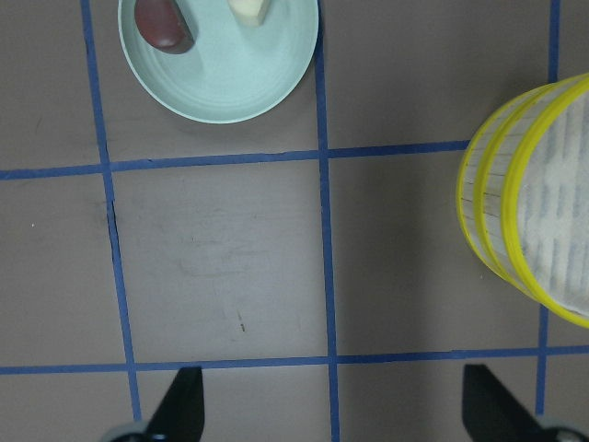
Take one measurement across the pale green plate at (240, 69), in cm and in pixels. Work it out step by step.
Real size ≈ 18.4 cm
Opposite edges: (128, 61), (309, 61)
Size in pixels = 309 − 128 = 181 px
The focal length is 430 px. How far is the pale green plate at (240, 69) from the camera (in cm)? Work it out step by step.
Distance from the camera = focal length × real size / size in pixels = 430 × 18.4 / 181 = 43.7 cm
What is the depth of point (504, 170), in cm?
36.8
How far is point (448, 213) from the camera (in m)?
0.467
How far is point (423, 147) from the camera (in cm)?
45.7
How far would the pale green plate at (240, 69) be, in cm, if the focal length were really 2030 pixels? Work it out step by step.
Distance from the camera = focal length × real size / size in pixels = 2030 × 18.4 / 181 = 206.4 cm
